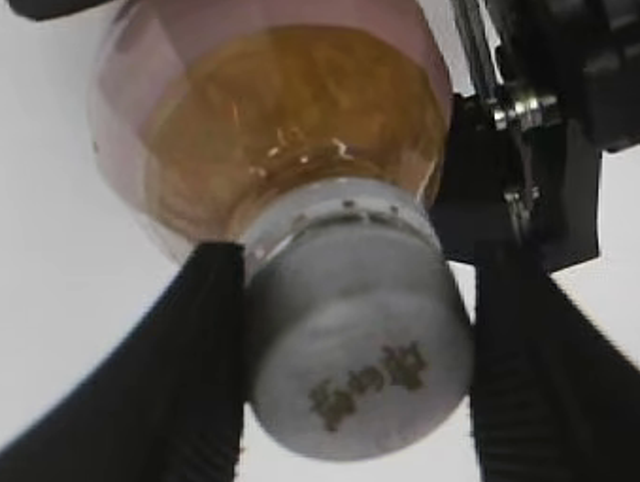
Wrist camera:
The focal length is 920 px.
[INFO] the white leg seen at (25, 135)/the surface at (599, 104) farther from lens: no white leg visible
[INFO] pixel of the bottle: (265, 110)
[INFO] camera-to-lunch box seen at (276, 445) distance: no lunch box in view
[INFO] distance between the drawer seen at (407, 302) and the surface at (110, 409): no drawer in view
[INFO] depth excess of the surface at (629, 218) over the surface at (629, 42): 286 mm
